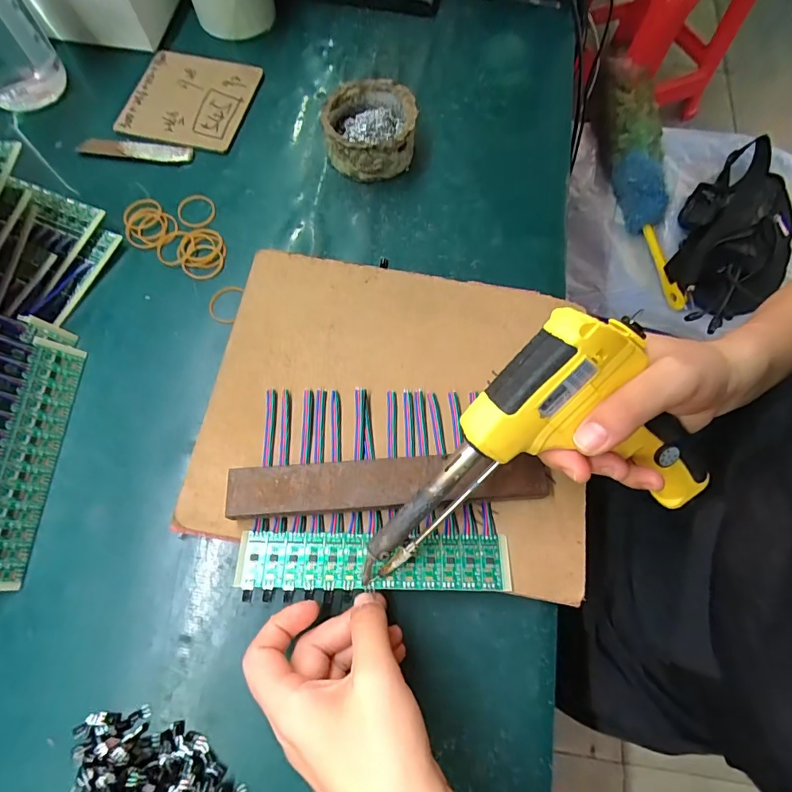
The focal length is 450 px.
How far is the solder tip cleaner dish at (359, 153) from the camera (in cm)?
39.9
